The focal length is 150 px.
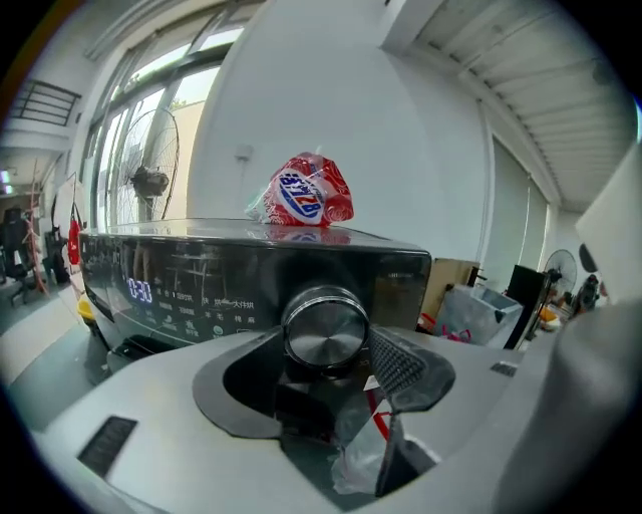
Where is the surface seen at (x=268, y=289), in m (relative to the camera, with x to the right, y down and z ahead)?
(-0.040, 0.024, 0.102)

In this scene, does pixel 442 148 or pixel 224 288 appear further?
pixel 442 148

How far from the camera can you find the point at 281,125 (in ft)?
2.281

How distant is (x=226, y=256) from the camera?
94 mm

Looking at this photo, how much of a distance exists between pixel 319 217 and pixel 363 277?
29.6 cm

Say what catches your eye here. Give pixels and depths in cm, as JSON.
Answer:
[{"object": "washing machine", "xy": [200, 277], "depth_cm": 9.3}]

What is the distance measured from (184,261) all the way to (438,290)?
1.398m

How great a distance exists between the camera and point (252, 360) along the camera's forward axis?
0.236ft

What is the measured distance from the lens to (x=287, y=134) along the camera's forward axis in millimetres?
712

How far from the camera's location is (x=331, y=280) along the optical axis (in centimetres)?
11.0

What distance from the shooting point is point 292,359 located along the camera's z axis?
0.121m

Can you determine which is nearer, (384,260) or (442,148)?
(384,260)

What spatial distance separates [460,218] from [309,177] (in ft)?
4.135

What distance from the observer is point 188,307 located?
0.307ft

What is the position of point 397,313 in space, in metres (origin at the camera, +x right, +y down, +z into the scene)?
(0.067, 0.054, 0.128)

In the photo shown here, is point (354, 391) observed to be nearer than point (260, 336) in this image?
No

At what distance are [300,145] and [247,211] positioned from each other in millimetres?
627

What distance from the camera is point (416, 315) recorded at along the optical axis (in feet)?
0.443
